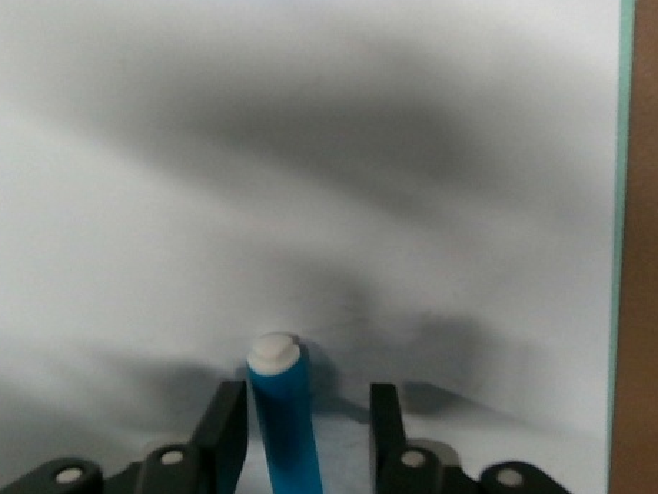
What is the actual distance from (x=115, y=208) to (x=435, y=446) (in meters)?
0.12

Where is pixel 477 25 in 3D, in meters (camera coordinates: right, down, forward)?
(0.037, -0.055, 0.133)

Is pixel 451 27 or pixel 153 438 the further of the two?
pixel 153 438

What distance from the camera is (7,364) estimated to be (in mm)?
177

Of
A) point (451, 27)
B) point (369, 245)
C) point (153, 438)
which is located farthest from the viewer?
point (153, 438)

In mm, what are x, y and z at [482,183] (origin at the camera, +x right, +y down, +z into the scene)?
(41, -17, 146)

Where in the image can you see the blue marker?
[285,457]

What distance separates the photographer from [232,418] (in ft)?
0.48

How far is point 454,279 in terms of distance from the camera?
15.6 cm

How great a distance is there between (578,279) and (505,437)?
5.6cm

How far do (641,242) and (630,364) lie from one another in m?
0.04

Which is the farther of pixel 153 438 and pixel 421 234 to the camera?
pixel 153 438

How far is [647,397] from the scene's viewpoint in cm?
16.7

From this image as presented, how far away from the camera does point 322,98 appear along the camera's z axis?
14.2cm

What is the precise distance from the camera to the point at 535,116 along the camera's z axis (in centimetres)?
14.0

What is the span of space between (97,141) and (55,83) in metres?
0.02

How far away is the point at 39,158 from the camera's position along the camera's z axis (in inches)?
6.03

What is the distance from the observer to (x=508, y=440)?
6.83 inches
